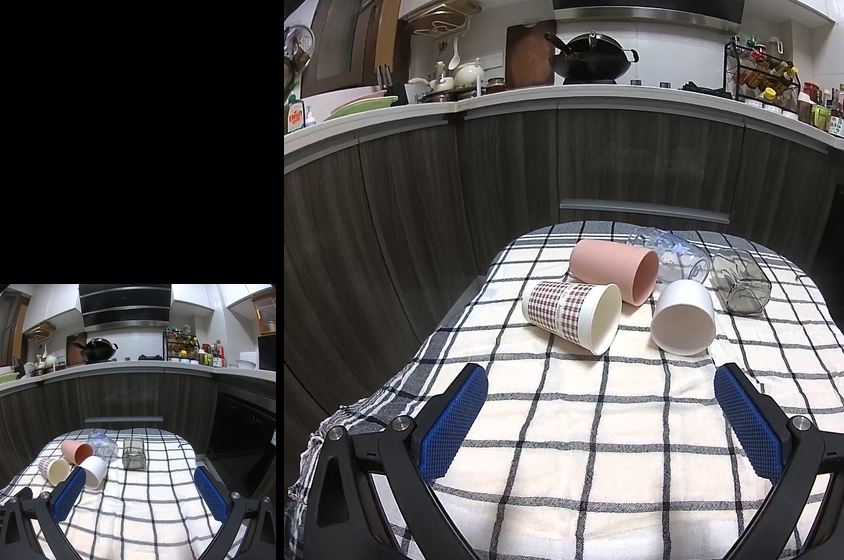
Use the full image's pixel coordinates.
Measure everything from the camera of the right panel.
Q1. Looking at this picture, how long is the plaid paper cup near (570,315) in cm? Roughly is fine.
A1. 10 cm

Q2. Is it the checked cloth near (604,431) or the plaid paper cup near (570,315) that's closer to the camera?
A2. The checked cloth

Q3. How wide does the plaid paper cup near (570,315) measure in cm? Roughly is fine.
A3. 6 cm

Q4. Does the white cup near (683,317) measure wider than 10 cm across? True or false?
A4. False

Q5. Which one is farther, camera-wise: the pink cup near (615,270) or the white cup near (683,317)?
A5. The pink cup

